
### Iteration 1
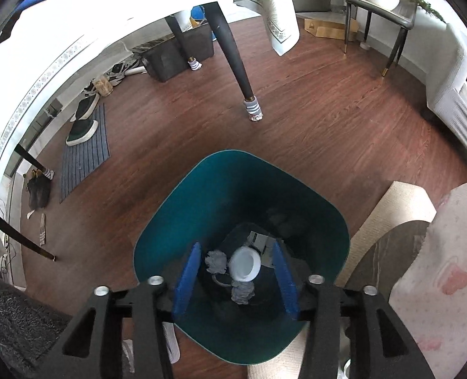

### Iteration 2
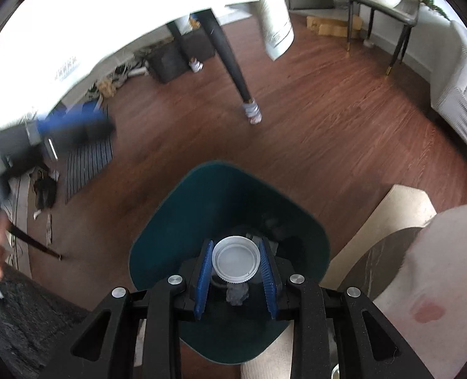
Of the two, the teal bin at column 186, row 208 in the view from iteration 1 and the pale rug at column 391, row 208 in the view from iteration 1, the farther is the pale rug.

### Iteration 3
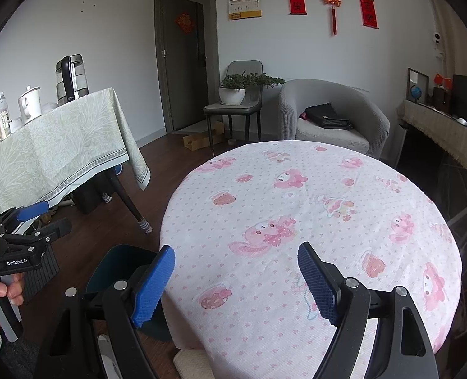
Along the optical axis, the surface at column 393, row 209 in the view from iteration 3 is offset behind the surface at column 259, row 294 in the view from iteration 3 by 7.4 centimetres.
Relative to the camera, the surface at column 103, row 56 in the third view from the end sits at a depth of 88.9 centimetres.
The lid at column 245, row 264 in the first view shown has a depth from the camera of 11.8 centimetres.
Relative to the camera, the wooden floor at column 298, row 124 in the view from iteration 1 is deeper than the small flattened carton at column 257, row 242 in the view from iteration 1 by 15.7 centimetres.
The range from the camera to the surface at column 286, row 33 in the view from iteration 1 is 29.2 centimetres.
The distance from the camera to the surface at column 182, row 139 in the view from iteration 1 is 65.8 centimetres.
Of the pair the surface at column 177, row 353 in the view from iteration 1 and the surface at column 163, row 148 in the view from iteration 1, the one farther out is the surface at column 163, row 148 in the view from iteration 1.
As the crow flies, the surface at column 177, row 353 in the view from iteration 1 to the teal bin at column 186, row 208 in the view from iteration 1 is 42.0 centimetres.
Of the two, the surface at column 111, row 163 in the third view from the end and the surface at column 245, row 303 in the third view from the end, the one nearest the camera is the surface at column 245, row 303 in the third view from the end.
